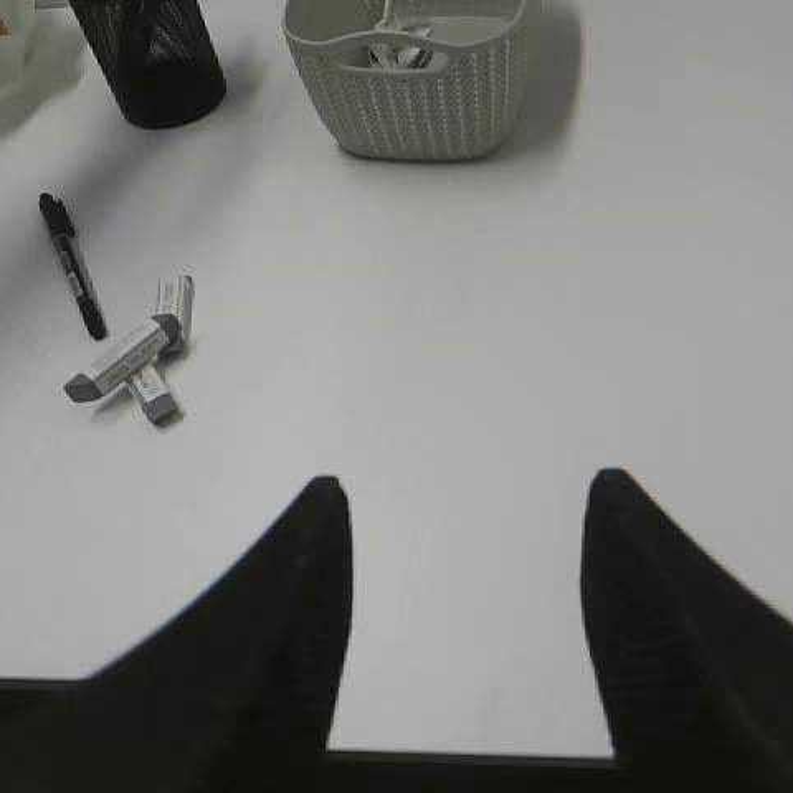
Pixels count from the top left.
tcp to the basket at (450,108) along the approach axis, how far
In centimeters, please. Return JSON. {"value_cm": 40.9}
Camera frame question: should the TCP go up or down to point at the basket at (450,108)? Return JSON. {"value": "up"}
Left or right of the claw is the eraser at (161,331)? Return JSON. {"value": "left"}
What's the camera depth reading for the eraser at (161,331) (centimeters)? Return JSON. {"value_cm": 42.7}
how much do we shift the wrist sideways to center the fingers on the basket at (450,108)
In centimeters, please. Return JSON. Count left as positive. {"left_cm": 0.4}
